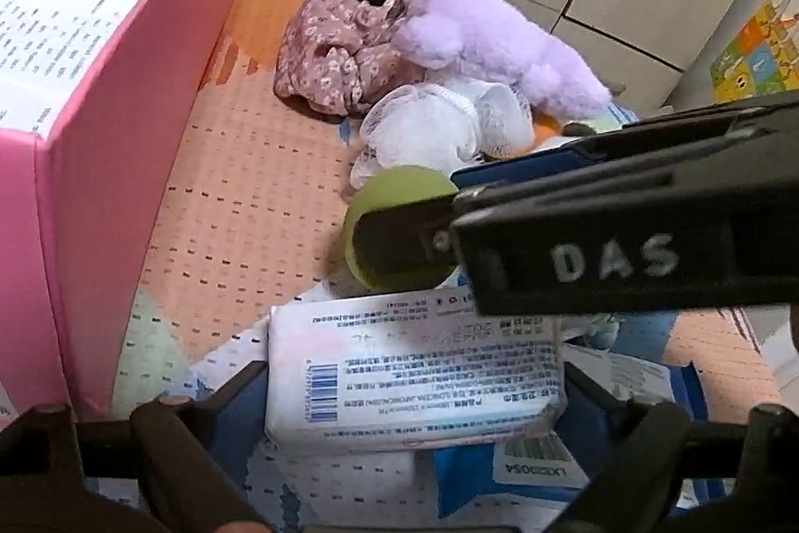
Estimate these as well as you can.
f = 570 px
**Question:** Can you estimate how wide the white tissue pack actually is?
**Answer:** Around 1.6 inches, I'd say.

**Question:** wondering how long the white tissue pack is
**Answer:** around 2.9 inches

